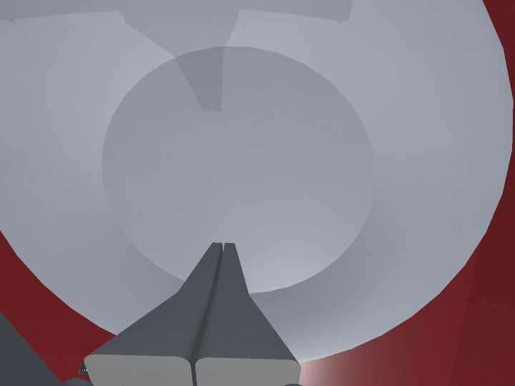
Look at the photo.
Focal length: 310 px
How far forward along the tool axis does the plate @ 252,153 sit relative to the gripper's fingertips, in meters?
0.045
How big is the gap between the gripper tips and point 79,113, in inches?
3.3
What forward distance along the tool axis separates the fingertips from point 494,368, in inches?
1.8
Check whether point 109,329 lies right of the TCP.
No.
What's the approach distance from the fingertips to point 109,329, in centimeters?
3.4
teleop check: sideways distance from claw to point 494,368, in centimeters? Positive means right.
16.9
